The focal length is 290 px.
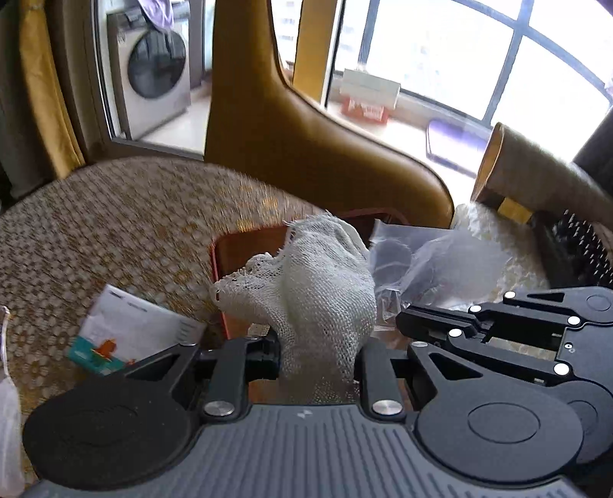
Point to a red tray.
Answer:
[245, 249]

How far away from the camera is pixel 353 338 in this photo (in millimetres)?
101

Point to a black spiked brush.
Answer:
(578,245)

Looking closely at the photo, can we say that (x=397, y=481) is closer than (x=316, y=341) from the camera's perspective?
Yes

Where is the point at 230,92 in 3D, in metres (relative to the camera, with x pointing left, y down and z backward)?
(0.168, -0.370, -0.561)

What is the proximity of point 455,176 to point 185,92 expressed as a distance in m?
1.883

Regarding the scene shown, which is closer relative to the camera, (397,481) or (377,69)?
(397,481)

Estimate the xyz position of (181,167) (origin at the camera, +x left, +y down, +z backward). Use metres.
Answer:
(0.187, -0.132, -0.394)

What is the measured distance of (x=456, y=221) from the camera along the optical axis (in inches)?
21.48

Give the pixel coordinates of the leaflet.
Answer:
(130, 337)

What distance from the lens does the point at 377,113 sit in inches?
73.22

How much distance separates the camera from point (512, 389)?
0.181 ft

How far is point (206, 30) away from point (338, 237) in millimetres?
2313

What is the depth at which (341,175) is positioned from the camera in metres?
0.581

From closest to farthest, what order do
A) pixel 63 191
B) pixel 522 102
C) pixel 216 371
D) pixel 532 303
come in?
pixel 216 371 < pixel 532 303 < pixel 63 191 < pixel 522 102

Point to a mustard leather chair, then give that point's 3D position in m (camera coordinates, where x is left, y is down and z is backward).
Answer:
(275, 146), at (0.062, -0.239, -0.596)

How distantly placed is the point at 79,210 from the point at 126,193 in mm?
80

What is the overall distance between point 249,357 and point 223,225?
0.833 ft

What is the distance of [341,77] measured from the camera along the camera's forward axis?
1862 mm

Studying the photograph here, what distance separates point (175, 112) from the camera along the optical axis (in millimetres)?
1635

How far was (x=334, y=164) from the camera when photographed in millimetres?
574
